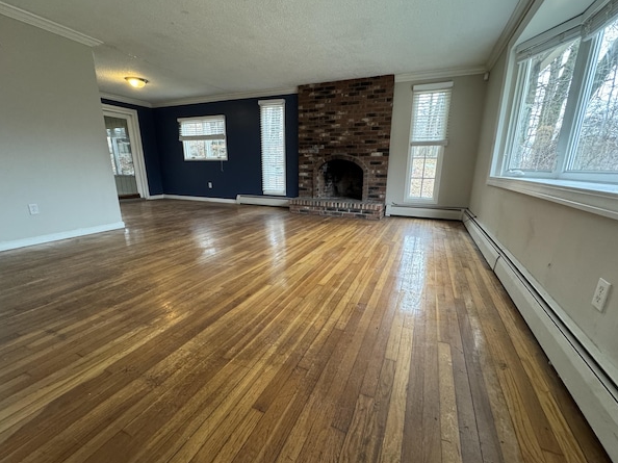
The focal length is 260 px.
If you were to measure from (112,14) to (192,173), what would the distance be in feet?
14.5

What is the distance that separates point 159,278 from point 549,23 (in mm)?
4064

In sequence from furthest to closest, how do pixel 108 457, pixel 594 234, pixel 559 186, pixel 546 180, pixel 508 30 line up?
pixel 508 30 > pixel 546 180 > pixel 559 186 > pixel 594 234 > pixel 108 457

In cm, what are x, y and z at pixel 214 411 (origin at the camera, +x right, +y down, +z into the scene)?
(-37, 70, 101)

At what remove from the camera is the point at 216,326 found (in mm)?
1561

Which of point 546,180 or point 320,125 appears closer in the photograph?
point 546,180

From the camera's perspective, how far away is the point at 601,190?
44.7 inches

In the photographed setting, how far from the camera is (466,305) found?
1.78m

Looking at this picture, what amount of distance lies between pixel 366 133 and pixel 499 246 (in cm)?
326

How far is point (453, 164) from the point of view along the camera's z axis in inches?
177

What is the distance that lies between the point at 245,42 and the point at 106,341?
3688 mm

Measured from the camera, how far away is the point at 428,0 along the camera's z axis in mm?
2496

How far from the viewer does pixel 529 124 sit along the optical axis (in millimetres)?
2558

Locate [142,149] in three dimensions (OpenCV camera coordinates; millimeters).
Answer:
(-4454, -2187, 7059)

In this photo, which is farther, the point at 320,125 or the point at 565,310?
the point at 320,125

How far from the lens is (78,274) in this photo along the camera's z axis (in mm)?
2366

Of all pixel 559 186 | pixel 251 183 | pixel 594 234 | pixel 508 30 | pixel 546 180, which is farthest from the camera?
pixel 251 183

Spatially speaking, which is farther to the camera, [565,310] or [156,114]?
[156,114]

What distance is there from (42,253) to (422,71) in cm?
587

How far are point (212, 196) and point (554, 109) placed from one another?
669 cm

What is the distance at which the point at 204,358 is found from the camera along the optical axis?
130cm

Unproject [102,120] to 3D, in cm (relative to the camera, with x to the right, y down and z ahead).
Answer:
(-288, -155, 372)

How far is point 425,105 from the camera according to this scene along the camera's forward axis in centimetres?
452
